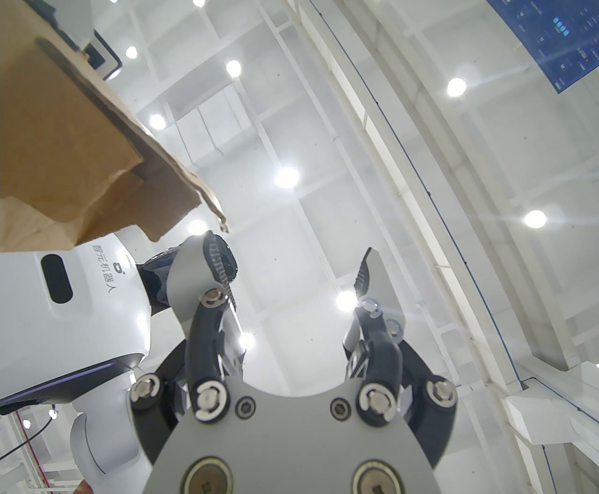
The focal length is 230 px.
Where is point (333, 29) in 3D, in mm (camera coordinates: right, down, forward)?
(860, -4571, 4303)

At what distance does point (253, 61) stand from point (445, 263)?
5.914 m

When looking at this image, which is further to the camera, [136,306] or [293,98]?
[293,98]

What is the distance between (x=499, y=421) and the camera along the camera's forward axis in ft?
13.048

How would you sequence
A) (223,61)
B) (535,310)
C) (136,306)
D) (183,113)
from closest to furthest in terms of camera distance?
(136,306) < (535,310) < (223,61) < (183,113)

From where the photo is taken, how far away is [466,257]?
157.95 inches

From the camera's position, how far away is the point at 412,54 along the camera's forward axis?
373.1 cm

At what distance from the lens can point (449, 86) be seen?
152.20 inches

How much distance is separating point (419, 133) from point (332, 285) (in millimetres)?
3487

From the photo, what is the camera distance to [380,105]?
432.7 centimetres

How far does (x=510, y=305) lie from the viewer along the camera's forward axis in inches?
154.02

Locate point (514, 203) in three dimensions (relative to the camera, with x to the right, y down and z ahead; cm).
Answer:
(394.2, -87.2, 371.9)

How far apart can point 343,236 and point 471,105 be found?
10.913 feet

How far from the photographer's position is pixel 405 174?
12.666 ft

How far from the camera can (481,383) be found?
4333 millimetres

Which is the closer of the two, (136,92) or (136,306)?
(136,306)

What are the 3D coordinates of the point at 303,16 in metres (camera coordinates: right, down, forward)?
(0.237, -4.625, 4.081)

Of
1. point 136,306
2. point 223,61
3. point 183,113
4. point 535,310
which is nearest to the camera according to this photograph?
point 136,306

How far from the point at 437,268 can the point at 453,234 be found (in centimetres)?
70.8

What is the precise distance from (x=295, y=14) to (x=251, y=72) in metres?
1.443

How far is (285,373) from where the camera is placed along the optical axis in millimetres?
5298

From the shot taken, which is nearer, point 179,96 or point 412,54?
point 412,54

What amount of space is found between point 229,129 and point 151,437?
6214 mm
